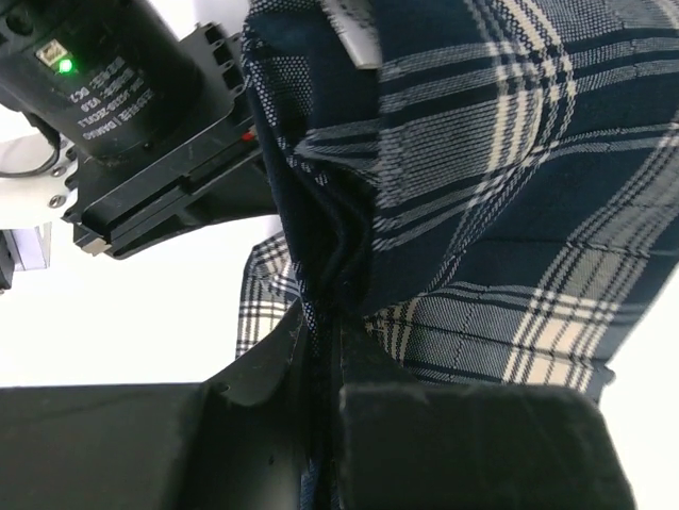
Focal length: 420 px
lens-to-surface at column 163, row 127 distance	15cm.
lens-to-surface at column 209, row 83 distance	15cm.
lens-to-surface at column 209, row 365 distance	34cm.
